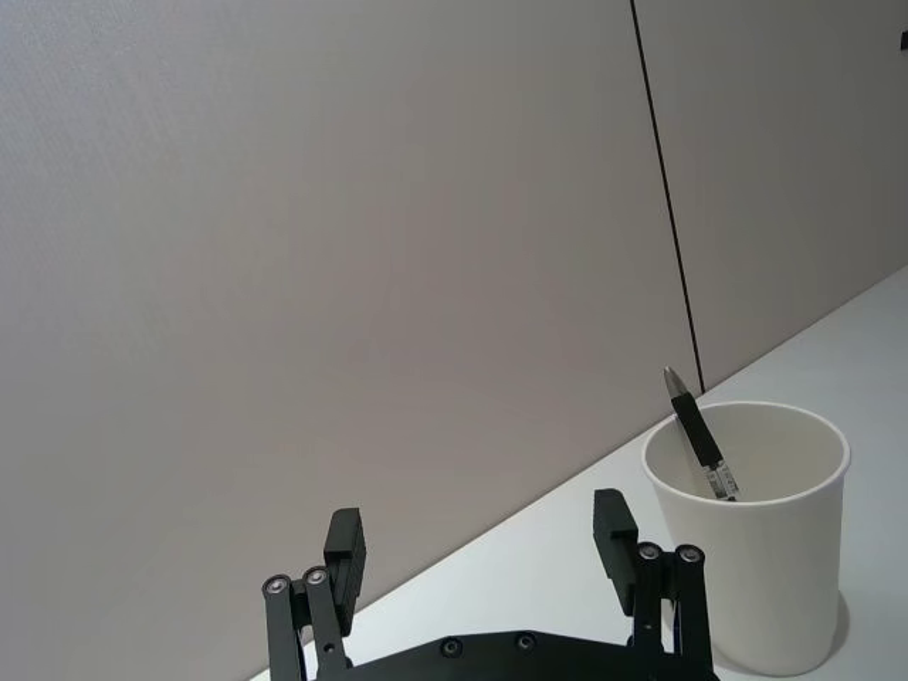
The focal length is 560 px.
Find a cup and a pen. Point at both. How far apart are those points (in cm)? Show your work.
Cup: pixel (771, 542), depth ≈ 23.7 cm
Pen: pixel (707, 453), depth ≈ 28.6 cm
Difference across the image ≈ 2.8 cm
Depth difference = 28.6 − 23.7 = 4.9 cm
Distance = √(difference across the image² + depth difference²) = √(2.8² + 4.9²) = 5.6 cm
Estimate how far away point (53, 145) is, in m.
0.28
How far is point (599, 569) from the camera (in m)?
0.38
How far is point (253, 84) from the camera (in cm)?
32.5
